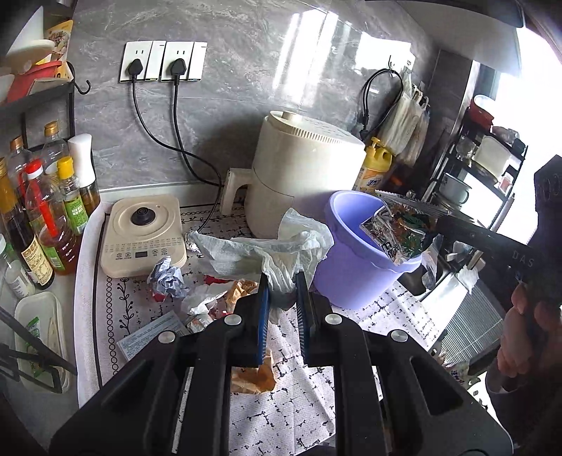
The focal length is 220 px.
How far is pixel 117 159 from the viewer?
1.217 ft

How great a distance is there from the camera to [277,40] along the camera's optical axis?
0.359 meters

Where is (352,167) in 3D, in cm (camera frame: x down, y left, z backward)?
(-10.9, -13.7, -38.4)

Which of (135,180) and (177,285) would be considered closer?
(177,285)

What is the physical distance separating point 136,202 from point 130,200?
0.020 meters

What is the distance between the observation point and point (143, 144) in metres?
0.387

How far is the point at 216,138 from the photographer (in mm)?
466

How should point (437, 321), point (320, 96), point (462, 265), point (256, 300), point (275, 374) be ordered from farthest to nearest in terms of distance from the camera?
point (462, 265) → point (320, 96) → point (437, 321) → point (275, 374) → point (256, 300)

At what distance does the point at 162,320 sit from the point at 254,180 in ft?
1.016

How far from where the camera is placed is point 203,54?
1.040 ft

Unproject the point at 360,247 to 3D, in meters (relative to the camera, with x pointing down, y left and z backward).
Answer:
(0.030, -0.108, -0.278)

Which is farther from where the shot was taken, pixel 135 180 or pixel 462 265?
pixel 462 265

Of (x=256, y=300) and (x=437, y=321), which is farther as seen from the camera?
(x=437, y=321)

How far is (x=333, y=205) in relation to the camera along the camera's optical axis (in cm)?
33.9

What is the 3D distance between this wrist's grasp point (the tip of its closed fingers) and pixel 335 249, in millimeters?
217

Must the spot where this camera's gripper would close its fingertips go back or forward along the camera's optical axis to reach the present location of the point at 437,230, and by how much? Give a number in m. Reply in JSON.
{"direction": "forward", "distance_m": 0.034}

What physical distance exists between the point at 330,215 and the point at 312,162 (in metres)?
0.099

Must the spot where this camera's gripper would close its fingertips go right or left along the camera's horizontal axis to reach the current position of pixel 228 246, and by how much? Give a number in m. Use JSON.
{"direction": "left", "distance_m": 0.031}

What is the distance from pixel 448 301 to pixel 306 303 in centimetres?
62.3

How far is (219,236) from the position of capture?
1.501 feet

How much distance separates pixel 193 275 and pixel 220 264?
0.270 metres

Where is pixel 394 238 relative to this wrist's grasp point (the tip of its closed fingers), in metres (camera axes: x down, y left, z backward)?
(-0.021, -0.119, -0.073)

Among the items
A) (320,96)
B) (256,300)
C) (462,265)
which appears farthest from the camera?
(462,265)

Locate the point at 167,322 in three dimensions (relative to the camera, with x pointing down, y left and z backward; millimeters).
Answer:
(140, 162, -256)

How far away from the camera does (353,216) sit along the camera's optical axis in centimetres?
43.7

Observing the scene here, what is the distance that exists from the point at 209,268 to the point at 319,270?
285mm

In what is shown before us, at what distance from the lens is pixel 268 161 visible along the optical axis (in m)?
0.380
